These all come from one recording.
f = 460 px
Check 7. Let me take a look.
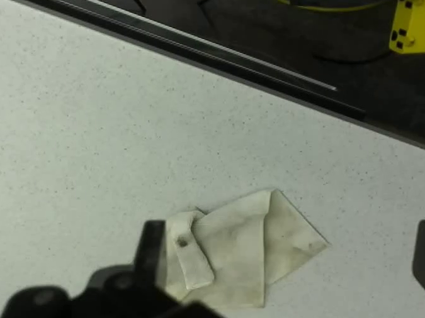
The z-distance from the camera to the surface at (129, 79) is 49 cm.
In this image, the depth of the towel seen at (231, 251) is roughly 55 cm.
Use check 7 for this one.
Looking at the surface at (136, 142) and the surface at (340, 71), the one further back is the surface at (340, 71).
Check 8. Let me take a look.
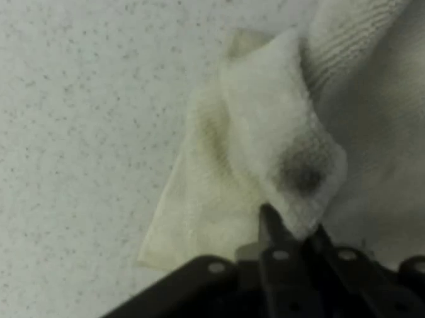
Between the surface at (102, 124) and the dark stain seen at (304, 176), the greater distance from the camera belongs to the surface at (102, 124).
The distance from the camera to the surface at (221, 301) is 12 cm.
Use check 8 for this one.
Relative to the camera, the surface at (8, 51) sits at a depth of 19 cm.
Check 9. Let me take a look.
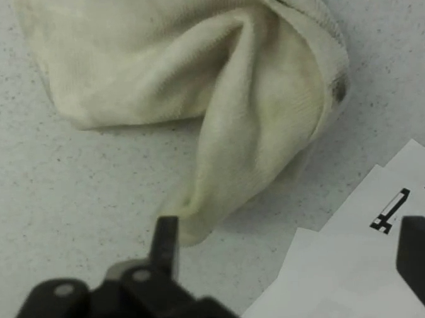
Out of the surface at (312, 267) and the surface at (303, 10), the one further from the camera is the surface at (312, 267).
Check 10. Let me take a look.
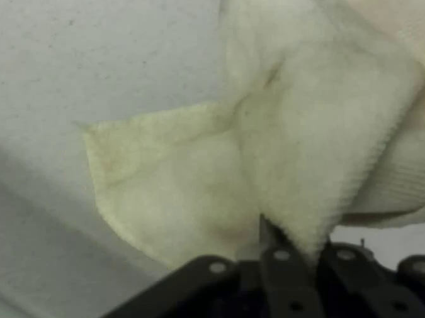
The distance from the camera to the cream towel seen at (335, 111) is 15 cm.
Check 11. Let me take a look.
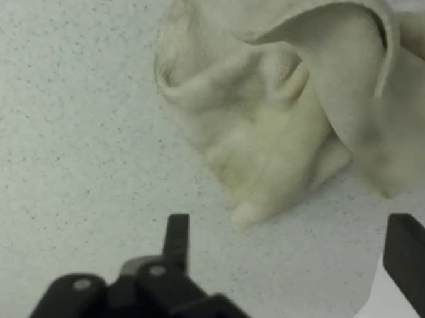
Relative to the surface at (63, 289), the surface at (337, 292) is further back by 29 cm.
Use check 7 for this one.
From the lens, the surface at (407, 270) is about 55 cm away.
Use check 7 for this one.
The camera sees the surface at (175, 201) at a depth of 54 cm.
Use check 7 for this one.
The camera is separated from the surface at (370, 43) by 127 cm.
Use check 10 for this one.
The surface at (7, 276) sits 40 cm from the camera.
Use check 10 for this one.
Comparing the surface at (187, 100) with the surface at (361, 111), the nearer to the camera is the surface at (361, 111).
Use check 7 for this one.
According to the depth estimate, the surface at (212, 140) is 51 cm from the camera.
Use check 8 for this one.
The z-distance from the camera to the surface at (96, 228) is 23 cm.
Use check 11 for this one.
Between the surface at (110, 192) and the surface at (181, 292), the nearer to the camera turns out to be the surface at (181, 292).
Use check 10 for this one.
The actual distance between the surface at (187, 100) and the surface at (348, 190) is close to 25 cm.
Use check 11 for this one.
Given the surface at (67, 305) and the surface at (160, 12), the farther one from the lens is the surface at (160, 12).
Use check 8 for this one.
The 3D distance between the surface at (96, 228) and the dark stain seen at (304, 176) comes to 11 cm.
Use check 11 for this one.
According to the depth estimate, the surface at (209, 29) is 29 cm from the camera.
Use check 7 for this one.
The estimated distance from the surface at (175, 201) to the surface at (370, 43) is 94 cm.
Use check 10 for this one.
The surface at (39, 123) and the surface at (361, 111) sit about 34 cm from each other.
